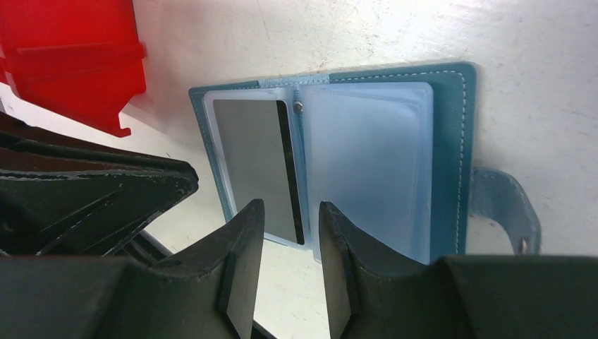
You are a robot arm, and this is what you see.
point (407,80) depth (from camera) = 4.8 inches.
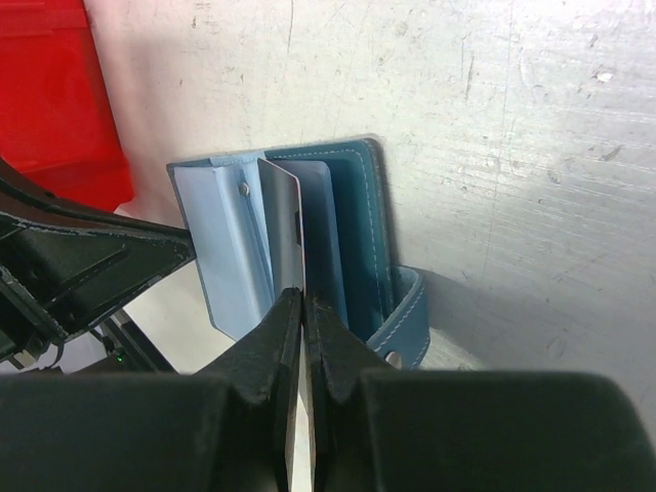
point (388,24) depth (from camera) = 4.7 inches.
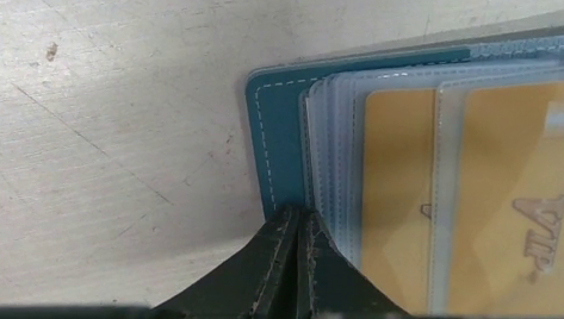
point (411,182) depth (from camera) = 5.6 inches.
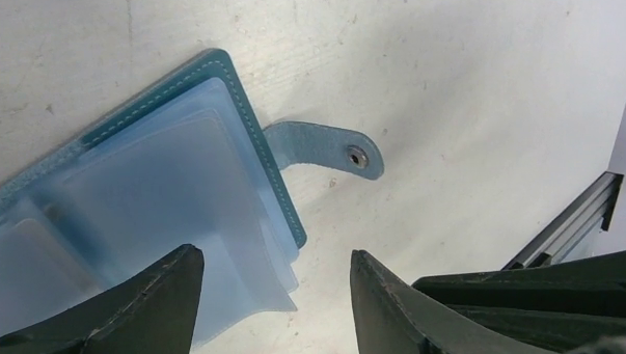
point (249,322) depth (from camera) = 8.6 inches.
